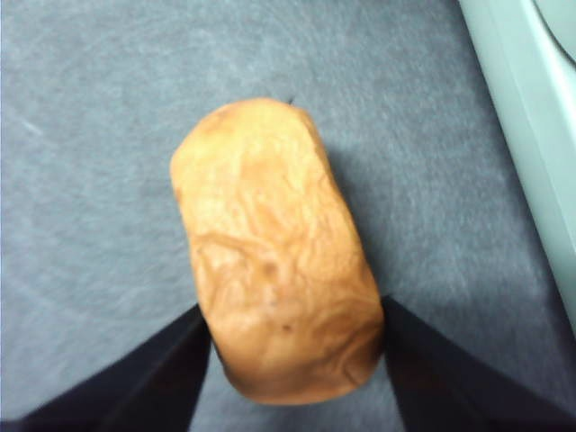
Q1. At what distance from the camera does the potato at <274, 256> appear (centimeters)?
A1. 9.9

Q2. What is the length of the potato at <274, 256> at its widest or tallest, whichever is longer (centimeters)?
A2. 8.4

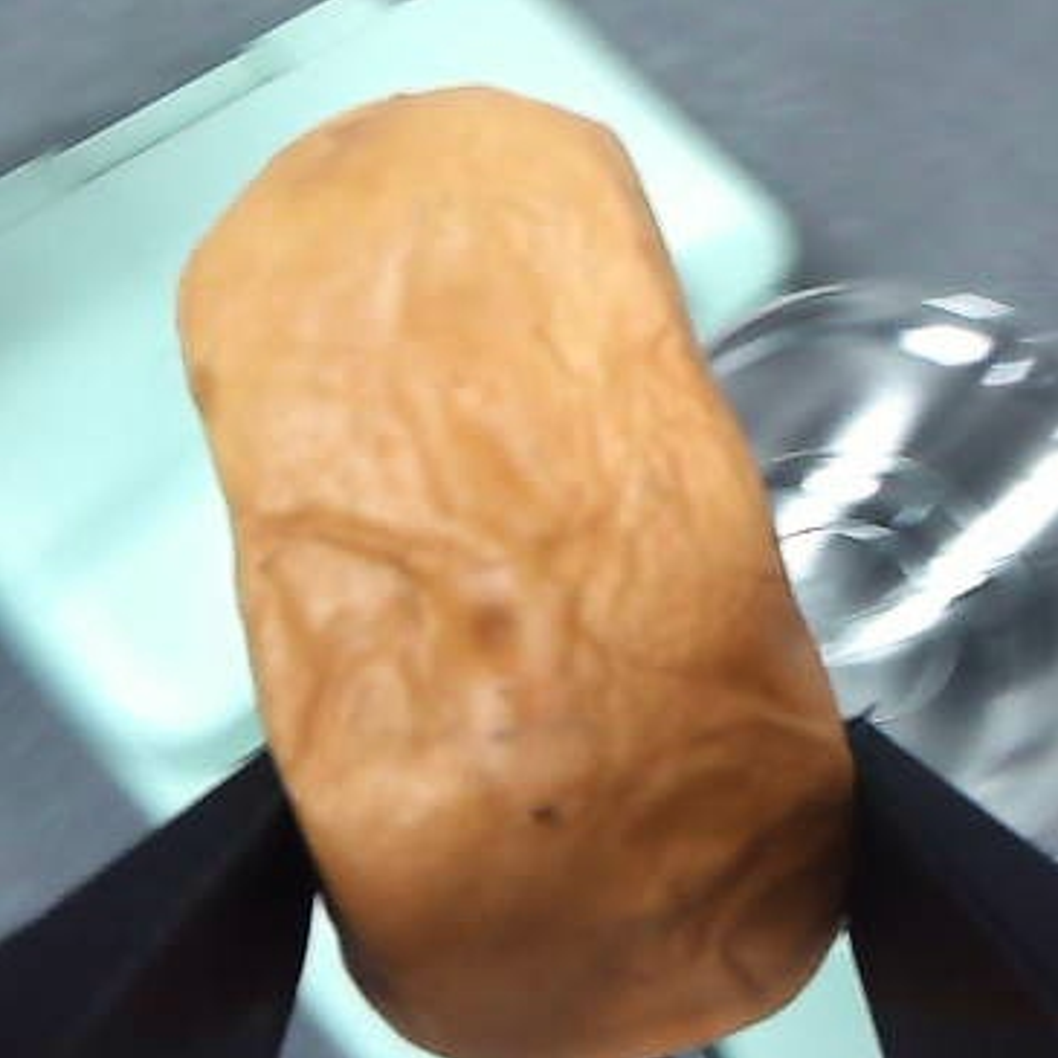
Q3. At what distance from the camera does the potato at <508, 575> appear (centimeters)?
A3. 10.3

